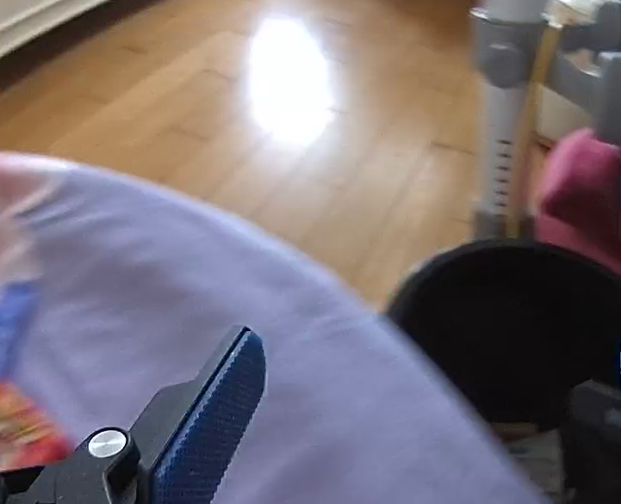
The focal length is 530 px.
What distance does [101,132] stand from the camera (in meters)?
1.270

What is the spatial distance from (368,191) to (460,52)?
86.7cm

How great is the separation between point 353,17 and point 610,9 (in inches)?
57.52

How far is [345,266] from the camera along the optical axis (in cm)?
99.8

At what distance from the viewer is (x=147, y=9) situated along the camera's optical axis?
1.820 metres

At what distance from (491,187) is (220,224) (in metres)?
0.462

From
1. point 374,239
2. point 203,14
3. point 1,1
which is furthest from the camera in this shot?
point 203,14

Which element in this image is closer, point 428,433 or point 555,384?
point 428,433

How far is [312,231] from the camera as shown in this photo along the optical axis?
1.062m

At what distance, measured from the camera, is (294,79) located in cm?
149.7

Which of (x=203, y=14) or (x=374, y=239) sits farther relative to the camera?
(x=203, y=14)

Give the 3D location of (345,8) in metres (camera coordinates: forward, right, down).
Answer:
(1.923, 0.107, -0.944)

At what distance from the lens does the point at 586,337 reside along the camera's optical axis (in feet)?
1.463

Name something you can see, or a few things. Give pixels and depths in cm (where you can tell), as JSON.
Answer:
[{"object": "purple-covered table", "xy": [279, 315], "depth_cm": 25.4}, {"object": "red wrapper", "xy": [2, 426]}, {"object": "bin", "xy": [501, 304], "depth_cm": 46.6}, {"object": "wooden floor", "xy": [279, 74], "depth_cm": 150.5}]

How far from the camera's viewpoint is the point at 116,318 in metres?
0.251

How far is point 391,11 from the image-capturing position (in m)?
1.920

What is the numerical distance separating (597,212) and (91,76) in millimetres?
1457

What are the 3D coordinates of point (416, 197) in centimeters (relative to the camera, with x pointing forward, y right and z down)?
(114.8, 23.2, -12.0)
